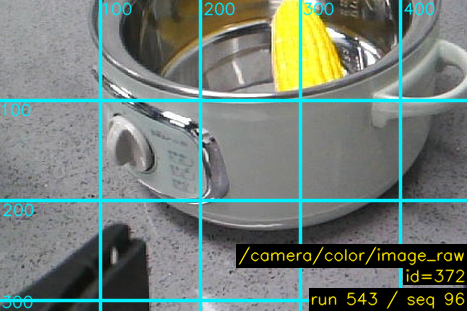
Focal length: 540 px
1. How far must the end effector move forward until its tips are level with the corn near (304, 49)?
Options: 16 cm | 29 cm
29 cm
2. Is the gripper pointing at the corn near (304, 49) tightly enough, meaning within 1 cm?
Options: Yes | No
No
